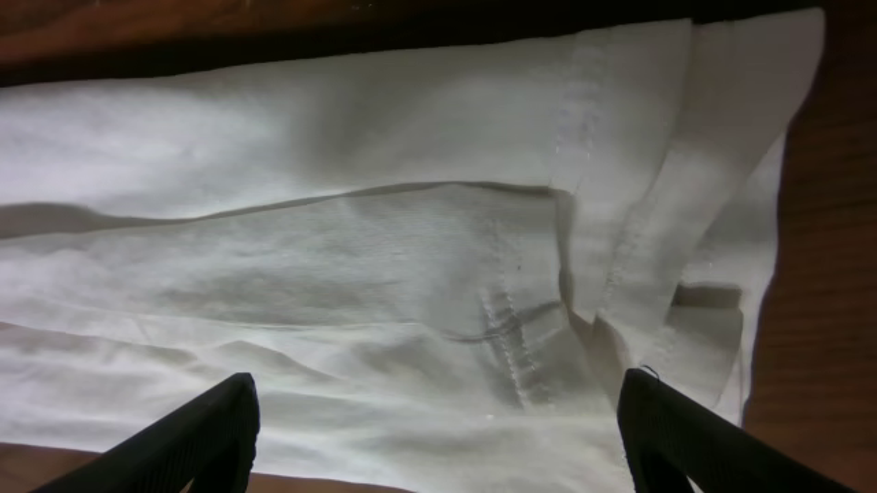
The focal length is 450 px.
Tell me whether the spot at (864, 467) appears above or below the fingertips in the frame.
below

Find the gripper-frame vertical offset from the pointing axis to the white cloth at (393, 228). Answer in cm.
up: 3.0

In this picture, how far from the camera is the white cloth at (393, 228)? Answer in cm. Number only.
10.7

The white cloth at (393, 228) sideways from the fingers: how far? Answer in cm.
left: 1.0

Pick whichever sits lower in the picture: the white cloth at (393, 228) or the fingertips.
the fingertips

